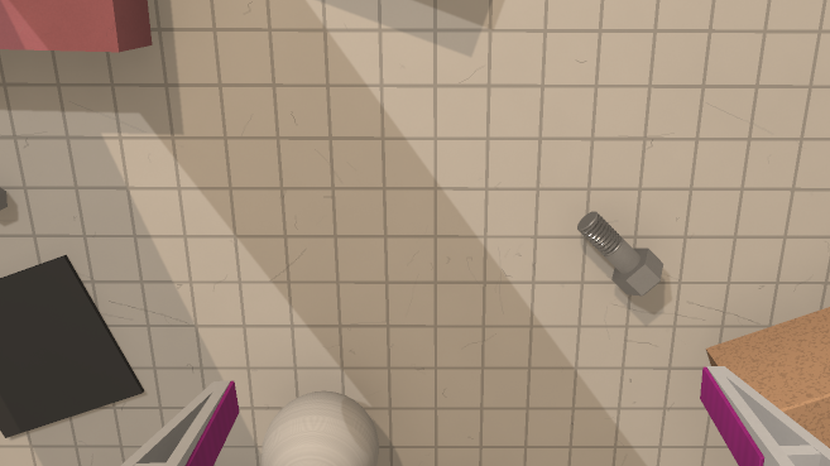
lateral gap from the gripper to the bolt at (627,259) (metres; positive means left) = -0.074
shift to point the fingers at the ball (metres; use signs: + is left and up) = (+0.059, -0.111)
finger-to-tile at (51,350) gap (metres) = 0.269
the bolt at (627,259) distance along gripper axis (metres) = 0.153
